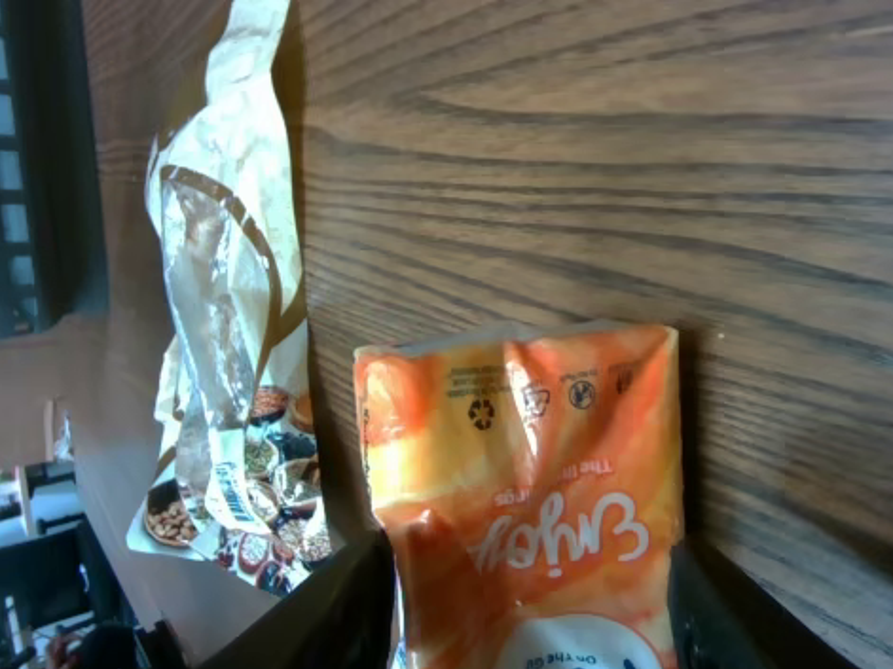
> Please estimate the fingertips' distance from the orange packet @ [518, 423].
2.2 cm
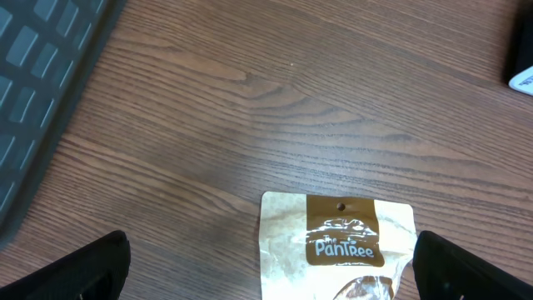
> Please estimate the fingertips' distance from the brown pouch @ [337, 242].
17.1 cm
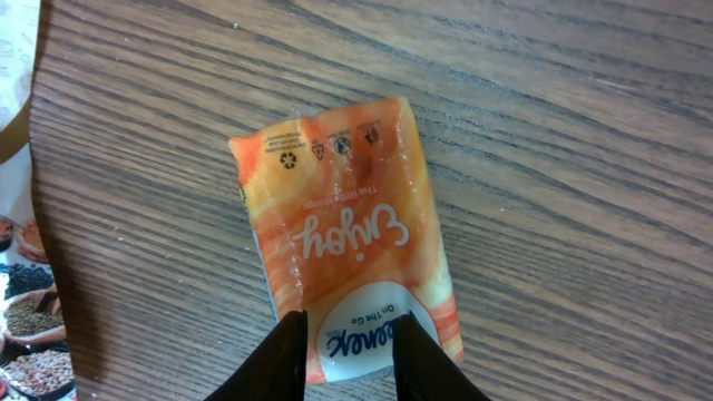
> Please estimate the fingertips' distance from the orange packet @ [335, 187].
3.8 cm
